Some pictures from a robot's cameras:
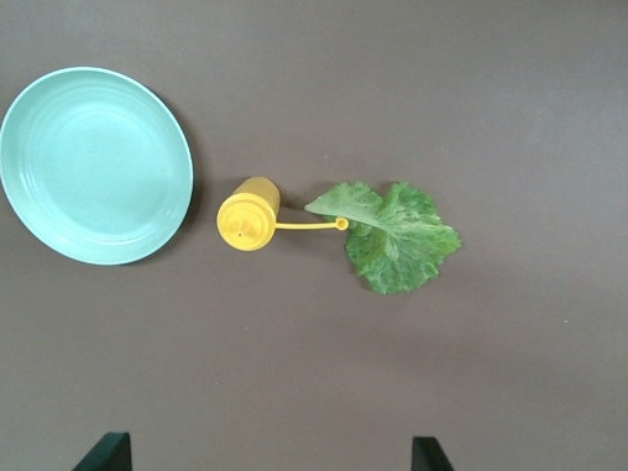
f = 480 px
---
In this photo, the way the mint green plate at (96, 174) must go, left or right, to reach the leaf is right.
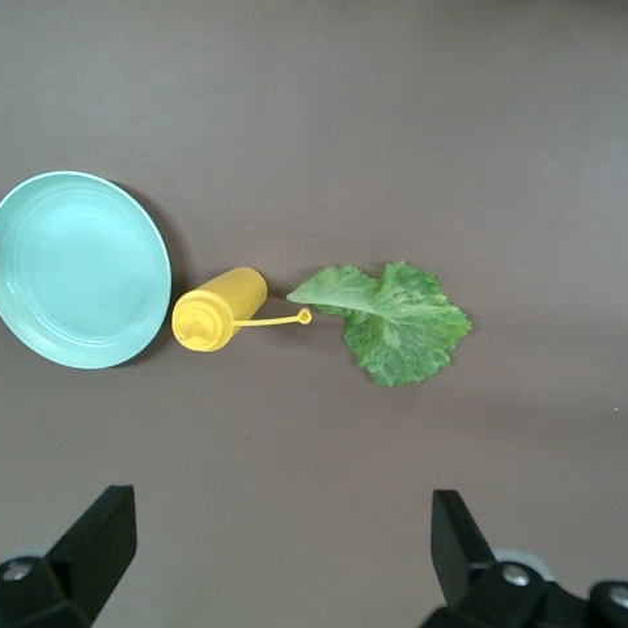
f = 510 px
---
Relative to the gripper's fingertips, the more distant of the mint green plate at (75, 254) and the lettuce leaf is the mint green plate.
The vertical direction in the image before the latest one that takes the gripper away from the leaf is down.
